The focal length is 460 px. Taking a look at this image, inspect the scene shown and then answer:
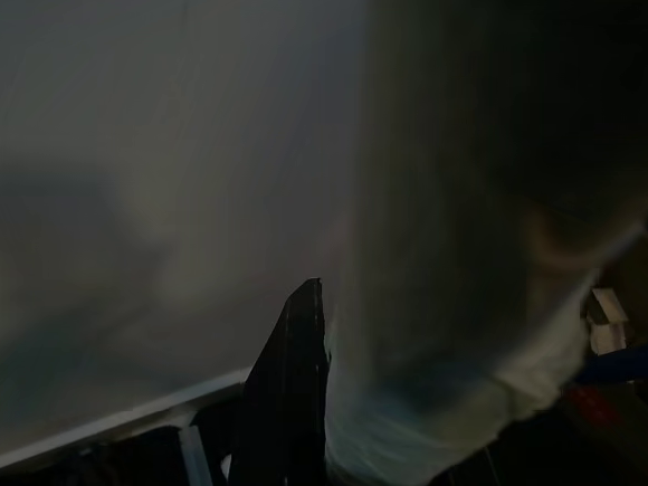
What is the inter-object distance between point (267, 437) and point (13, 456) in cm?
61.1

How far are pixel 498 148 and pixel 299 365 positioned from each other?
4.7 cm

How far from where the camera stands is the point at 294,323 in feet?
0.277

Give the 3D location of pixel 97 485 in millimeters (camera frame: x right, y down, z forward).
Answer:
(-319, 343, 631)

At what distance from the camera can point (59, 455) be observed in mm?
590

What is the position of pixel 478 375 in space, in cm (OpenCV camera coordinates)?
(2.1, 1.8, 6.1)

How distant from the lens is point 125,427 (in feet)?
2.114

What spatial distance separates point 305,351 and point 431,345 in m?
0.026

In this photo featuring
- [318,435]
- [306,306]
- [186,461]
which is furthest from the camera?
[186,461]

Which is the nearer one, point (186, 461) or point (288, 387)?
point (288, 387)

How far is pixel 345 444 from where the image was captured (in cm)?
6.6

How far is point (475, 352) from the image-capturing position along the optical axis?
0.059 meters

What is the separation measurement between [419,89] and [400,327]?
1.19 inches

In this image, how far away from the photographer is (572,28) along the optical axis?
4.3 centimetres

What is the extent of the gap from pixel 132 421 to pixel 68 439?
8.8cm

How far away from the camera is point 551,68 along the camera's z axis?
0.146 ft

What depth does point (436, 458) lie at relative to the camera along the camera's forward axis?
6.5 cm

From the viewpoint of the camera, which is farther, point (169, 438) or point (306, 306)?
point (169, 438)

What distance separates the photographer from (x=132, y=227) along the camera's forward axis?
286 mm

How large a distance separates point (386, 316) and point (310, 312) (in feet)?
0.091

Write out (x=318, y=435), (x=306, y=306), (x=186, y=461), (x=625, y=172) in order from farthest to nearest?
(x=186, y=461) → (x=306, y=306) → (x=318, y=435) → (x=625, y=172)

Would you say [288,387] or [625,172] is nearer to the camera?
[625,172]

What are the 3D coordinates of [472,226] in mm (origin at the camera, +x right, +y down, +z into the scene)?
(17, -2, 52)
